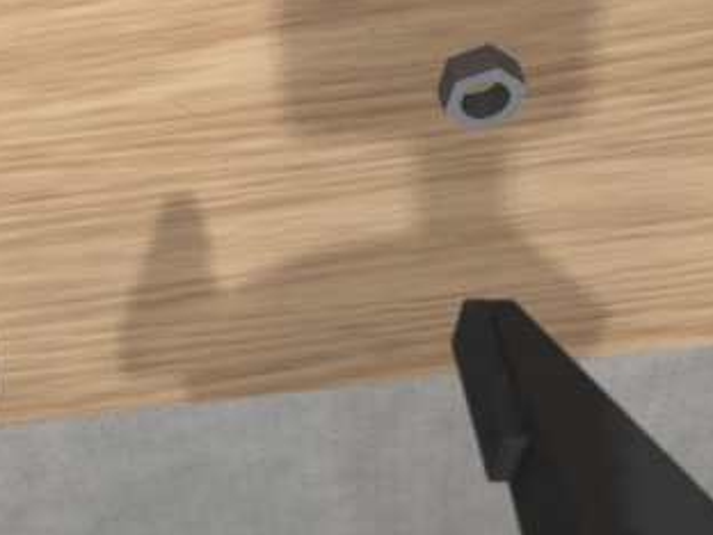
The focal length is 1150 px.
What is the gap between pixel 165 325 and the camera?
1.044ft

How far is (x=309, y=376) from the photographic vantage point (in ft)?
1.135

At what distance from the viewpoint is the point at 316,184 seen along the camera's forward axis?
0.284 metres

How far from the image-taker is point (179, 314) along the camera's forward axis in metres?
0.315

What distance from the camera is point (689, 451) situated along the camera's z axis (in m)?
1.831
